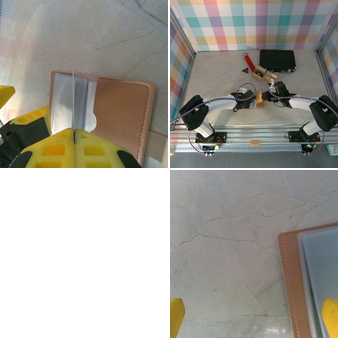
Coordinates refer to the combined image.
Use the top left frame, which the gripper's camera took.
Query: Estimate the camera's range to the card holder at pixel 121,114.
Result: The card holder at pixel 121,114 sits about 13.5 centimeters away.
Query: Which has more distance from the camera: the spot at 115,73 or the spot at 165,146?
Result: It's the spot at 115,73.
Query: Please tell me whether the spot at 101,109 or the spot at 88,52 is farther from the camera.
Result: That's the spot at 88,52.
Query: Depth estimate for the spot at 16,88, please.
Result: Somewhere near 37.4 centimeters.
Query: What distance is the spot at 89,126 from the camera at?
Result: The depth is 16.3 centimeters.
Query: How far is the spot at 113,66 from me, looking through this camera?
Result: 15.0 centimeters.
Query: Now find how far the spot at 115,73 is from the card holder at pixel 121,114.
Result: It comes to 4.3 centimeters.
